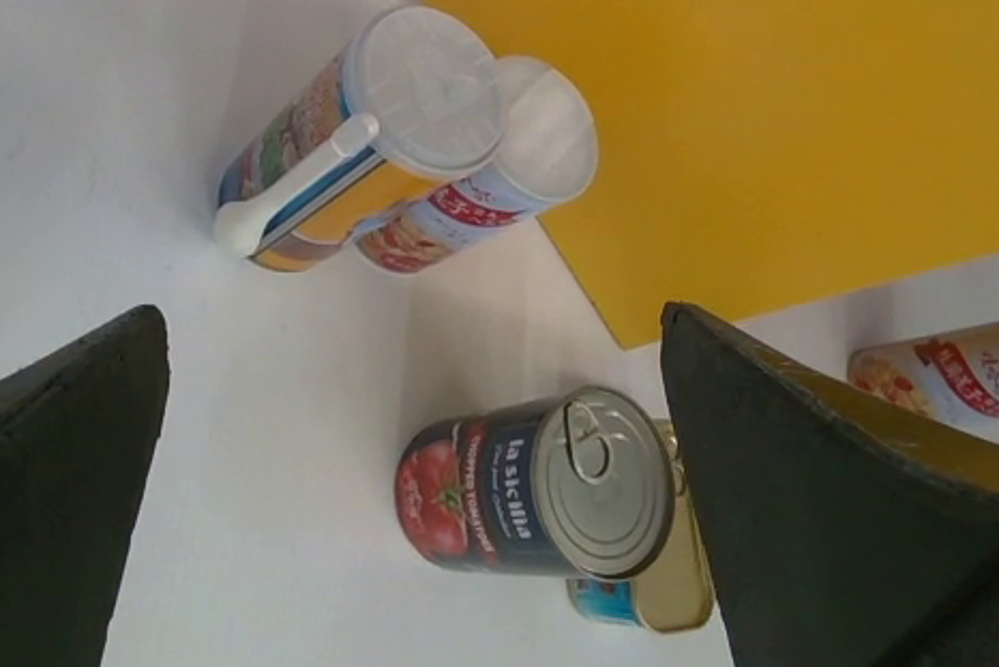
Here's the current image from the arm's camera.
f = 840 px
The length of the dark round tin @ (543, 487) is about 12 cm.
